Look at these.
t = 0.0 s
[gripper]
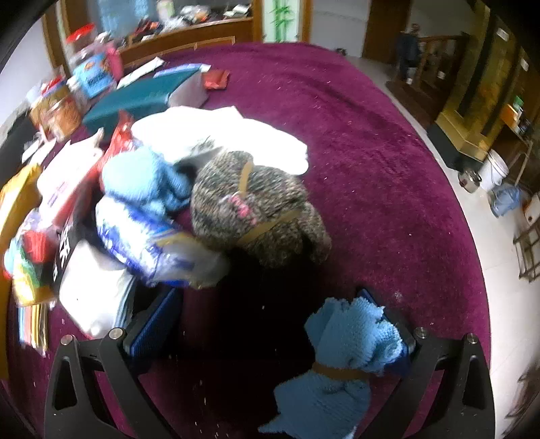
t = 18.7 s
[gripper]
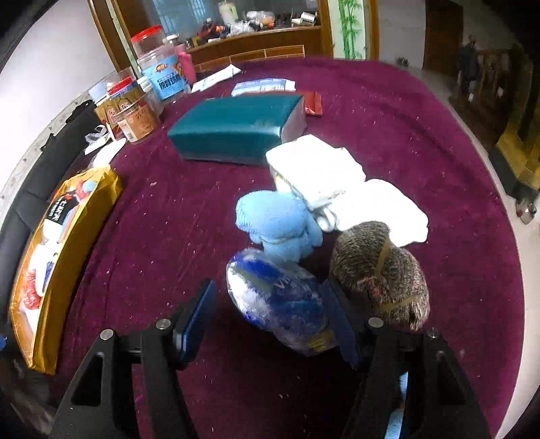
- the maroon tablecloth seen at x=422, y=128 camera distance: 8.5 in
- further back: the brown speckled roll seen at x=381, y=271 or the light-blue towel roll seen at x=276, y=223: the light-blue towel roll
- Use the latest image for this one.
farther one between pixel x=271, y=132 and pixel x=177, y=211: pixel x=177, y=211
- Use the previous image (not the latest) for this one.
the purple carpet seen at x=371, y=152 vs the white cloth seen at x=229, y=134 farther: the purple carpet
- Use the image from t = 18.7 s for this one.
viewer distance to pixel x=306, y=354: 3.9 in
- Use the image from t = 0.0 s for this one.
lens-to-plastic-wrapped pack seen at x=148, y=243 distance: 3.5 in
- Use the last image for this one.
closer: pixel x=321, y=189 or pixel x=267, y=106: pixel x=321, y=189
